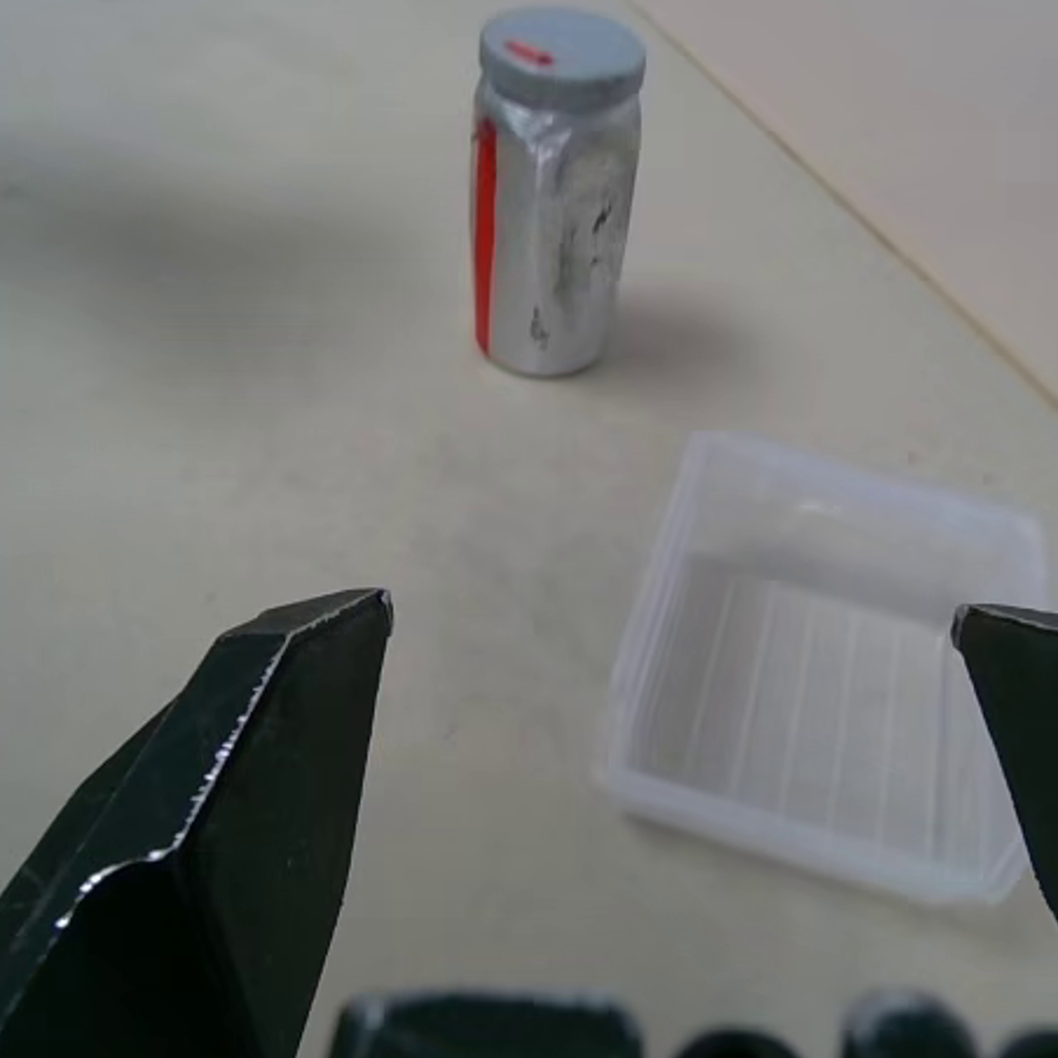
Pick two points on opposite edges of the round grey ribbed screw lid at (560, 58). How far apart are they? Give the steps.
Physical size ≈ 5.0 cm
Opposite edges: (481, 58), (644, 58)
Size in the image = 644 − 481 = 163 px
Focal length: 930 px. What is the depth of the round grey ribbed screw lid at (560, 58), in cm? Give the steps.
Distance = focal length × physical size ÷ size in the image = 930 × 5.0 ÷ 163 = 28.5 cm
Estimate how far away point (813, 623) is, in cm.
29.1
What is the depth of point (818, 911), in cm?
22.9
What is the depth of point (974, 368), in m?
0.392
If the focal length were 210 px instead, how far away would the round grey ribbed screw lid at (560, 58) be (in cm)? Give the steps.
Distance = focal length × physical size ÷ size in the image = 210 × 5.0 ÷ 163 = 6.4 cm
